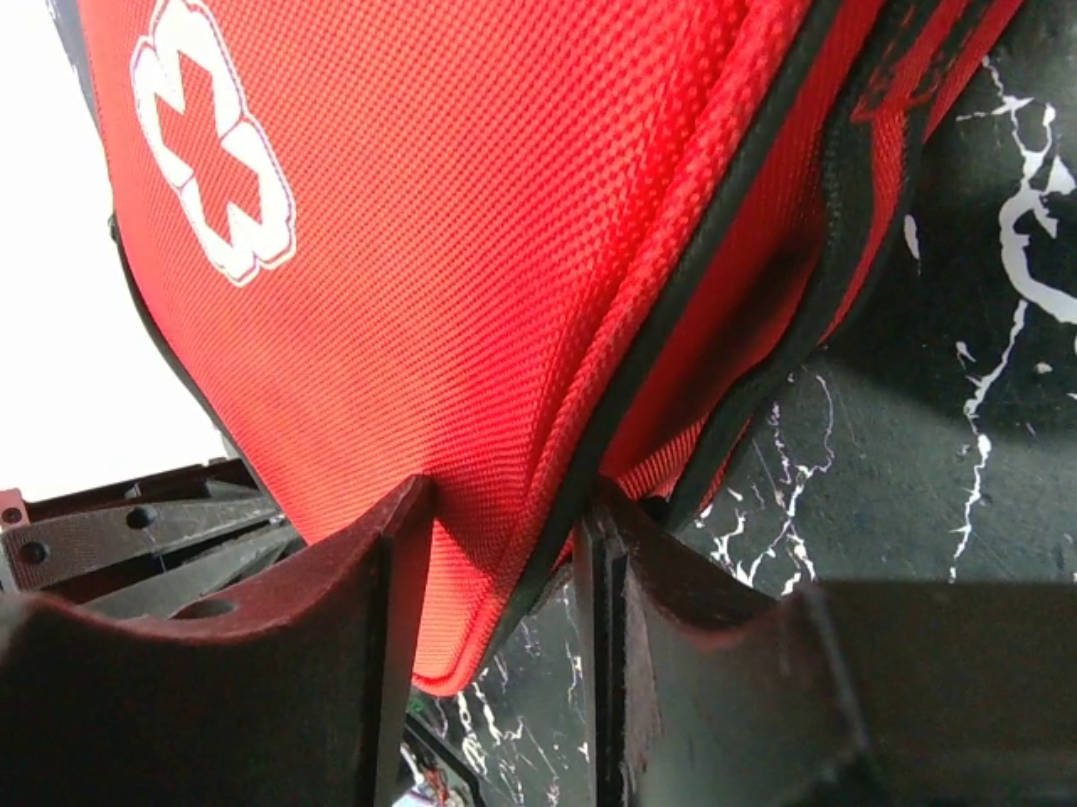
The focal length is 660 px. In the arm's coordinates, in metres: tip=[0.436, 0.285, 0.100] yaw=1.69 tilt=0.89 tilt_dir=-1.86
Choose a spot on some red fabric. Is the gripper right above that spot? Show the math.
Red fabric: at (492, 172)
Going straight down, the gripper lands at: (503, 484)
Error right in the picture ≈ 0.006 m
Error up in the picture ≈ 0.070 m
Picture right, in the arm's axes = (cos(yaw), sin(yaw)) = (cos(1.69), sin(1.69)) = (-0.119, 0.993)
Picture up, in the arm's axes = (-sin(yaw), cos(yaw)) = (-0.993, -0.119)
Move = error right * picture right + error up * picture up = 0.006 * (-0.119, 0.993) + 0.070 * (-0.993, -0.119) = (-0.070, -0.002) m
Target = tip + move = (0.436, 0.285) + (-0.070, -0.002) = (0.366, 0.283) m
Length of the move = sqrt((-0.070)^2 + (-0.002)^2) = 0.070 m
Lined up (within 0.02 m)? 0.070 >= 0.02, so no
